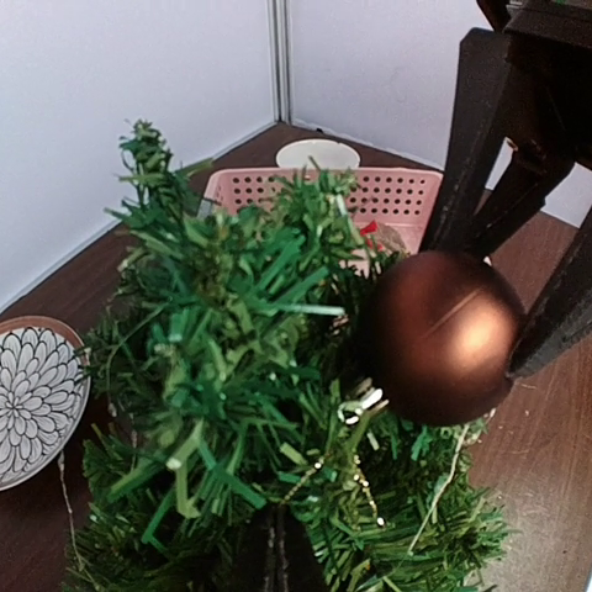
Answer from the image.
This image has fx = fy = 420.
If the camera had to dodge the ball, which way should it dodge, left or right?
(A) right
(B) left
(B) left
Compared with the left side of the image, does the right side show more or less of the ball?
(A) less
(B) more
(B) more
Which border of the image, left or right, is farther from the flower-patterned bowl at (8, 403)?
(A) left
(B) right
(B) right
